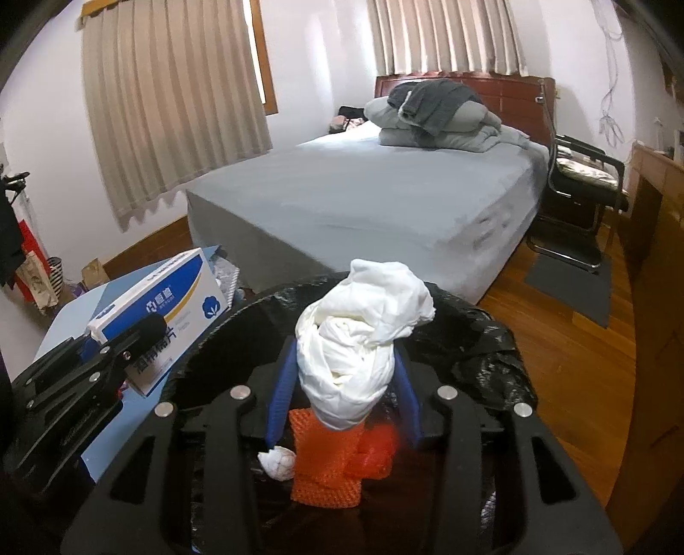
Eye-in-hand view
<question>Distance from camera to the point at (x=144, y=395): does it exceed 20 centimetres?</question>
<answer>no</answer>
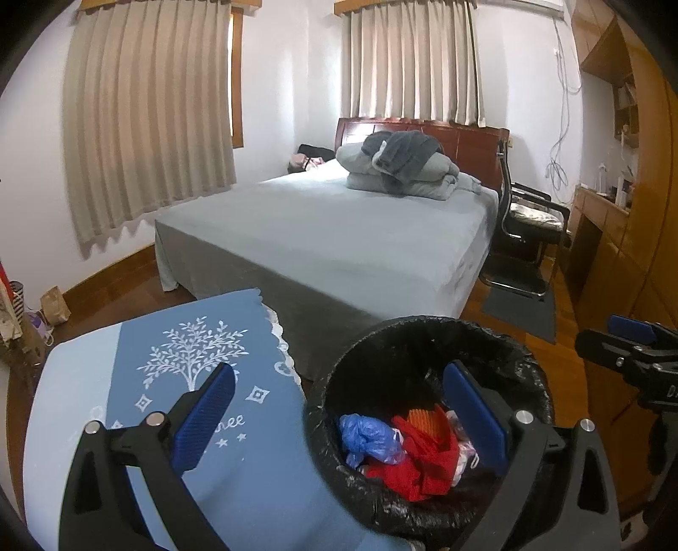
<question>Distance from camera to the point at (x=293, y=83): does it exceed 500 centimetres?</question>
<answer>no</answer>
